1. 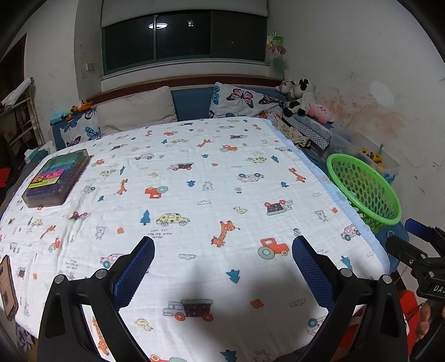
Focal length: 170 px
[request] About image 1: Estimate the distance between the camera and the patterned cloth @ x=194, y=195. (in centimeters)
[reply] 30.1cm
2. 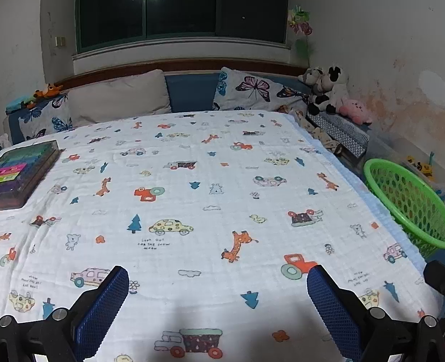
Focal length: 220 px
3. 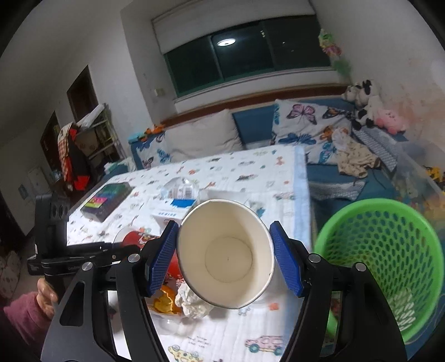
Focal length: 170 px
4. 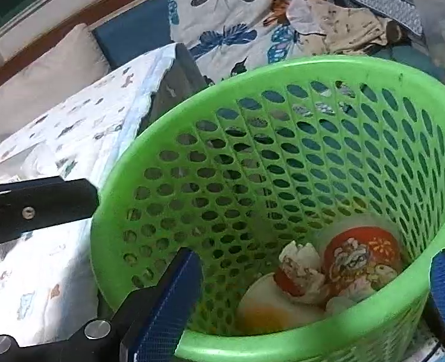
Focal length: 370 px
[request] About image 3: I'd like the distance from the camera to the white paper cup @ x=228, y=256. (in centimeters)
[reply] 12.1cm
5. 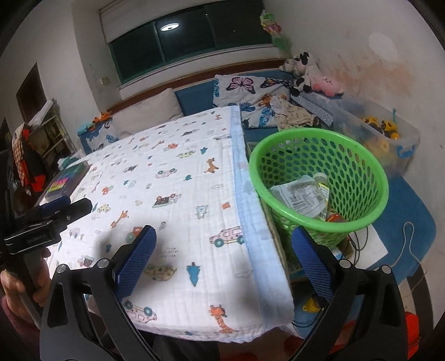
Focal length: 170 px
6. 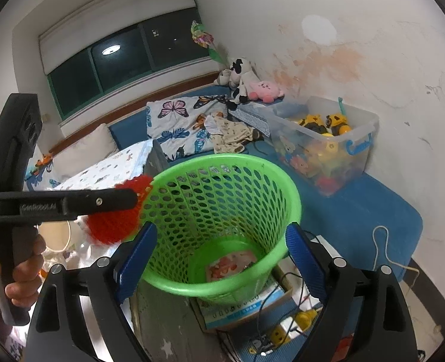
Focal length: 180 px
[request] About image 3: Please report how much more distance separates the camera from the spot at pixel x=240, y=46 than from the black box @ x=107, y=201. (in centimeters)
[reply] 109.0cm
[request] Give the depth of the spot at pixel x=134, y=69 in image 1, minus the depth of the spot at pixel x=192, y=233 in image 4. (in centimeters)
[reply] 106.5cm
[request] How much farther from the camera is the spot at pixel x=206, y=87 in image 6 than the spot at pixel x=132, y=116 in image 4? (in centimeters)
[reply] 86.9cm
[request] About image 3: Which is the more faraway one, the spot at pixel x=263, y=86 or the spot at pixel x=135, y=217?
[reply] the spot at pixel x=263, y=86
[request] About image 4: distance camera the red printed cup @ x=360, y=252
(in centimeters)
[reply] 31.5cm
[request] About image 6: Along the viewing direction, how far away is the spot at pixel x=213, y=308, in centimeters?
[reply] 34.7cm
